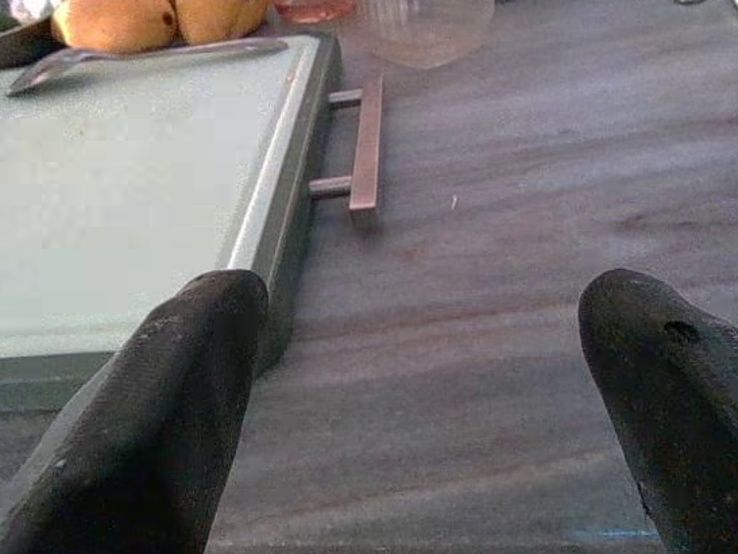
Is the camera closer to the tray handle at (363, 149) than to the spot at (470, 368)?
no
Find the real distance, not the image one, between the spot at (192, 216) and the tray handle at (363, 149). Round it. Tell me briefly.
Looks like 8 centimeters.
which of the spot at (286, 364) and the spot at (602, 180) does the camera see from farther away
Tell me briefly.
My answer is the spot at (602, 180).
Which is nearer in depth, the spot at (420, 501) or the spot at (192, 216)? Tell me briefly.
The spot at (420, 501) is nearer.
